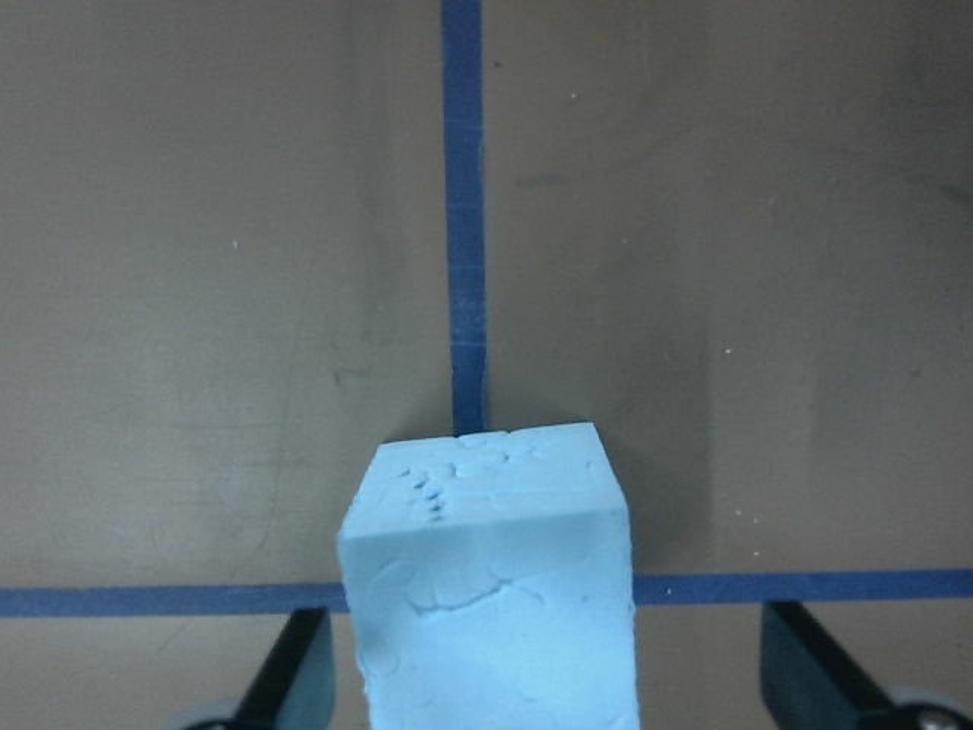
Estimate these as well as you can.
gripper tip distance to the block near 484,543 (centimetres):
3.1
